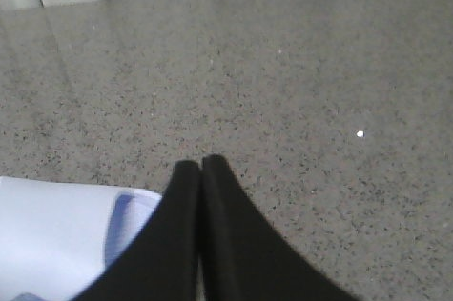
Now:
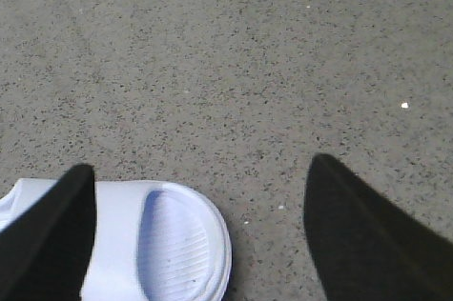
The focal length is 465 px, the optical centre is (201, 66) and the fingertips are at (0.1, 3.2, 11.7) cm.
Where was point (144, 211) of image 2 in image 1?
[114, 212]
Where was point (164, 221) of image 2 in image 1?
[133, 222]
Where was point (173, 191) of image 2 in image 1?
[143, 197]
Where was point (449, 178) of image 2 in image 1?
[396, 196]
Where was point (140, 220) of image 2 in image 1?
[110, 218]
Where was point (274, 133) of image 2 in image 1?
[241, 154]
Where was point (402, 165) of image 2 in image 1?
[355, 184]
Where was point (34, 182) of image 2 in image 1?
[13, 181]
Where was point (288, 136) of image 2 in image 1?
[254, 157]
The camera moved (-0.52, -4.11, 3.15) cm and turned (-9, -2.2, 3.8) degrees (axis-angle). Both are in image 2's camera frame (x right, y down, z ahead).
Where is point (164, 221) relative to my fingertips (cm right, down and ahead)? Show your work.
In image 1: (133, 222)
Lens distortion: small
With the camera's turn undone = (133, 222) rotated by (9, 2.2, -3.8) degrees = (161, 147)
Disparity in y = 147 - 221 = -74 px
Pixels from centre = 147 - 66 = 81 px
Depth = (focal length · move down - pixels from centre · move ahead) / disparity = (465 · (-4.11) - 81 · 3.15) / (-74) = (-1911.15 - 255.15) / (-74) = -2166.3 / (-74) = 29.3 cm
Right of the camera = (x - centre x) · depth / focal length = (164 - 201) · 29.3 / 465 = -2.3 cm
Down from the camera = (y - centre y) · depth / focal length = (221 - 66) · 29.3 / 465 = 9.8 cm
Offset = (right, down, depth) - fingertips = (-2.3, 9.8, 29.3) - (0.1, 3.2, 11.7) = (-2.4, 6.6, 17.6) cm
Between the fingers? no
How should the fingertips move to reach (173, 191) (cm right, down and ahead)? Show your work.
In image 1: (143, 197)
Lens distortion: small
With the camera's turn undone = (143, 197) rotated by (9, 2.2, -3.8) degrees = (169, 123)
Disparity in y = 123 - 191 = -68 px
Pixels from centre = 123 - 66 = 57 px
Depth = (focal length · move down - pixels from centre · move ahead) / disparity = (465 · (-4.11) - 57 · 3.15) / (-68) = (-1911.15 - 179.55) / (-68) = -2090.7 / (-68) = 30.7 cm
Right of the camera = (x - centre x) · depth / focal length = (173 - 201) · 30.7 / 465 = -1.8 cm
Down from the camera = (y - centre y) · depth / focal length = (191 - 66) · 30.7 / 465 = 8.3 cm
Offset = (right, down, depth) - fingertips = (-1.8, 8.3, 30.7) - (0.1, 3.2, 11.7) = (-1.9, 5.1, 19.0) cm
Between the fingers? no
